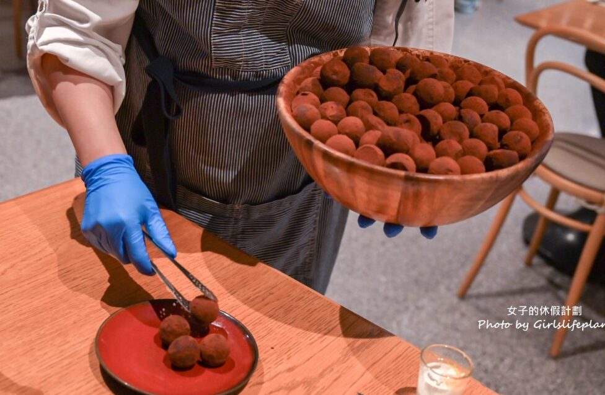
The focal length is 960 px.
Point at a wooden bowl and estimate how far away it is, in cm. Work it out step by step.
Position in the image: (403, 185)
Opposite edges: (292, 147), (522, 181)
Size in pixels = √((522 - 292)² + (181 - 147)²) = 232 px
Physical size ≈ 26.3 cm
Depth = focal length × physical size / size in pixels = 960 × 26.3 / 232 = 108.8 cm
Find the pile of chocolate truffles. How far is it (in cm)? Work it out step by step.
Position in the image: (416, 113)
Opposite edges: (297, 93), (538, 134)
Size in pixels = √((538 - 297)² + (134 - 93)²) = 244 px
Physical size ≈ 30.0 cm
Depth = focal length × physical size / size in pixels = 960 × 30.0 / 244 = 118.0 cm
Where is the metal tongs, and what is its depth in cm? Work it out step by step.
Position in the image: (186, 275)
Opposite edges: (142, 230), (215, 301)
Size in pixels = √((215 - 142)² + (301 - 230)²) = 102 px
Physical size ≈ 12.3 cm
Depth = focal length × physical size / size in pixels = 960 × 12.3 / 102 = 115.8 cm
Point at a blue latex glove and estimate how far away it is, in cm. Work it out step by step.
Position in the image: (122, 213)
Opposite edges: (97, 159), (150, 275)
Size in pixels = √((150 - 97)² + (275 - 159)²) = 128 px
Physical size ≈ 16.2 cm
Depth = focal length × physical size / size in pixels = 960 × 16.2 / 128 = 121.5 cm
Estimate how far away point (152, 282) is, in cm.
124.7
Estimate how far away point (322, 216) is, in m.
1.621
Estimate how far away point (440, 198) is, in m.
1.063
